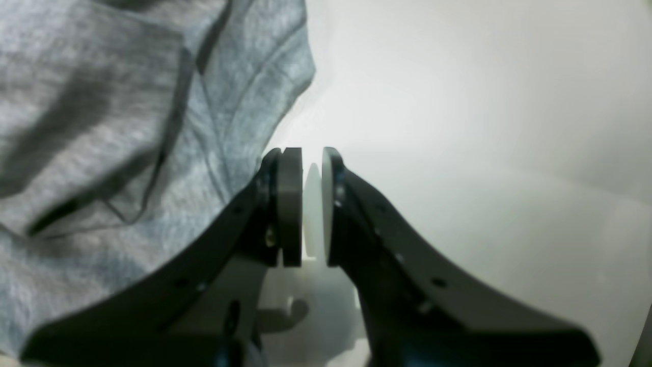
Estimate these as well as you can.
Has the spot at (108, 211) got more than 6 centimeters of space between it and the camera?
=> Yes
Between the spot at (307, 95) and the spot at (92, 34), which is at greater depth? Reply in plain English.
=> Farther: the spot at (307, 95)
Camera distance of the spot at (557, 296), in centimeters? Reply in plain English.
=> 19.9 centimeters.
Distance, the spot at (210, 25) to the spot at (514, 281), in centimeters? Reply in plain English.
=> 22.6 centimeters or so.
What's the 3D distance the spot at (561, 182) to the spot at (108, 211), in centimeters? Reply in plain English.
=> roughly 25.5 centimeters
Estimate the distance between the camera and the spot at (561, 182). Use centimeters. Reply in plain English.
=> It's 18.3 centimeters away.
